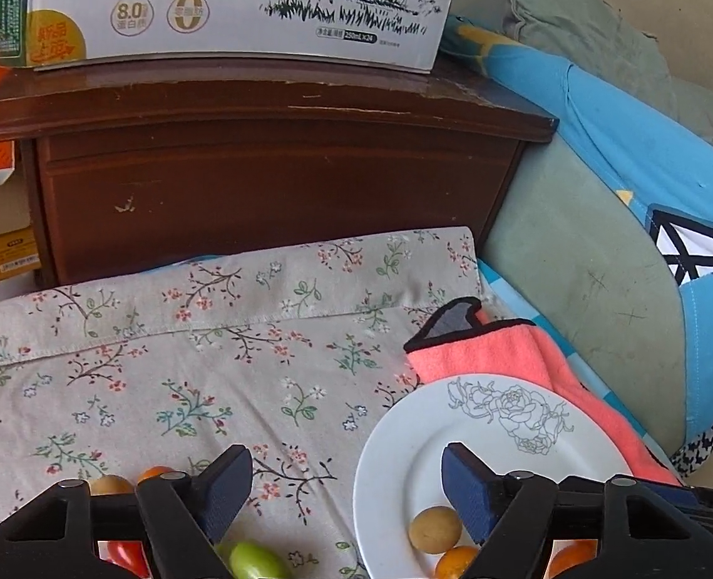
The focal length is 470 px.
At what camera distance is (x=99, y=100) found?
24.2 centimetres

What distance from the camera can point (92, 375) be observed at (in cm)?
28.3

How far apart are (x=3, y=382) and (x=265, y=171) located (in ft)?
0.825

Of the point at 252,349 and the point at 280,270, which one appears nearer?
the point at 252,349

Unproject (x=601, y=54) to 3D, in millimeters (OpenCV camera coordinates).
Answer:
(420, -421, 658)

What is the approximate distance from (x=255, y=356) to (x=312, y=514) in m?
0.127

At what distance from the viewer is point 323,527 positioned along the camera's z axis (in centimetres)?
23.6

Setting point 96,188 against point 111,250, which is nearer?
point 96,188

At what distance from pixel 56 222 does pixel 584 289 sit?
47.3 centimetres

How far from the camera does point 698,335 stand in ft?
1.039

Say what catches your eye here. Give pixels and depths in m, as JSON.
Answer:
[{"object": "tan round fruit", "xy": [434, 529], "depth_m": 0.221}, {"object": "white plate", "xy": [504, 441], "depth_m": 0.298}, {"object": "dark wooden nightstand", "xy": [273, 191], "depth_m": 0.365}, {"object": "red tomato", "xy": [125, 553], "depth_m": 0.183}, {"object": "green fruit", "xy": [256, 563], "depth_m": 0.191}, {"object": "floral cloth", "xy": [130, 358], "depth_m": 0.303}]

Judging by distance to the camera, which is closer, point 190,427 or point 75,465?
point 75,465

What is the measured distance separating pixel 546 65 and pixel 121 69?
41.6cm

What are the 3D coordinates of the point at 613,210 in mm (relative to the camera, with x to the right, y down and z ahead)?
(241, -80, 390)

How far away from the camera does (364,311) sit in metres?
0.402

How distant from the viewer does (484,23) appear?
2.265 ft

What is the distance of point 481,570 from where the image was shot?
6.1cm

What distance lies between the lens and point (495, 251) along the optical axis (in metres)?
0.538
